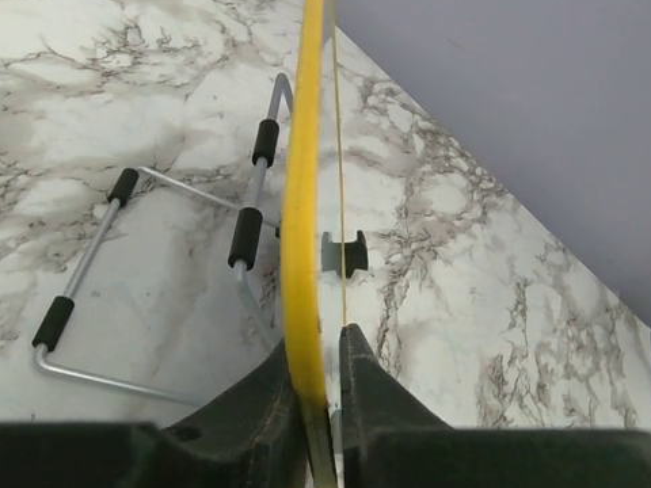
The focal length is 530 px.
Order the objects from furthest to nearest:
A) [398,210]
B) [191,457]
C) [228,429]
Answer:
[398,210]
[228,429]
[191,457]

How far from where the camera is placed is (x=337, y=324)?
371 millimetres

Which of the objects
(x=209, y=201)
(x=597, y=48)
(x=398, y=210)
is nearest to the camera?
(x=209, y=201)

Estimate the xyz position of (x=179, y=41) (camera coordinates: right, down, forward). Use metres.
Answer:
(-0.127, -0.177, 0.479)

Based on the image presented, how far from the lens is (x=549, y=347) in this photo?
20.17 inches

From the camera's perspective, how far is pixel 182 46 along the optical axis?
0.475m

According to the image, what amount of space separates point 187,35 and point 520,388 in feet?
1.405

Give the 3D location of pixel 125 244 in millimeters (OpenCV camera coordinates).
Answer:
(-117, 1, 315)

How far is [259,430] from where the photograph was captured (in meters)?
0.076

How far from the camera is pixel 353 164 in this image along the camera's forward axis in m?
0.515

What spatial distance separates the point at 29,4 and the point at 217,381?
312 mm

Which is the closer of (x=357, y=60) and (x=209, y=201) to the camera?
(x=209, y=201)

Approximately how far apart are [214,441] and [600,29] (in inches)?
27.66

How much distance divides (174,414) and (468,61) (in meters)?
0.604

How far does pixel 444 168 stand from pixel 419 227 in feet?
0.465

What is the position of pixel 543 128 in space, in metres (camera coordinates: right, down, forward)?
(0.287, -0.153, 0.693)

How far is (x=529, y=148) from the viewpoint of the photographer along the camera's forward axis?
28.02 inches

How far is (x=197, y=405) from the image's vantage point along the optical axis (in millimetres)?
277

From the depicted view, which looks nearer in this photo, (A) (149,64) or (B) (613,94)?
(A) (149,64)

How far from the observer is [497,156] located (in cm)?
73.6

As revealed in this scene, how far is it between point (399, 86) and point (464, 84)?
0.302 ft

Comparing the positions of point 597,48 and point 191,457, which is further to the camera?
point 597,48

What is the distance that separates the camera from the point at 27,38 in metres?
0.376
